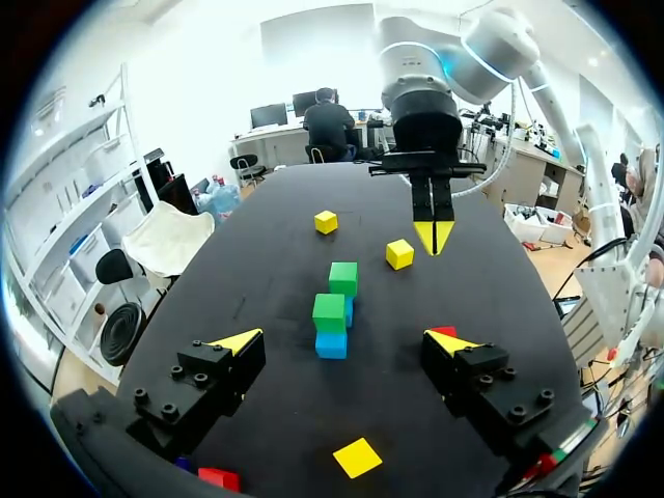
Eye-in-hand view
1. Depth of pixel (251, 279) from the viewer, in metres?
~0.33 meters
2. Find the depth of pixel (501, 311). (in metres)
~0.24 meters
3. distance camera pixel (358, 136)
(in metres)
~2.12 meters
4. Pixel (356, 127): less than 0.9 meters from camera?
nope
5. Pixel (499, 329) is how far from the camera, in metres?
~0.22 meters
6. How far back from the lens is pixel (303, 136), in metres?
~2.76 meters
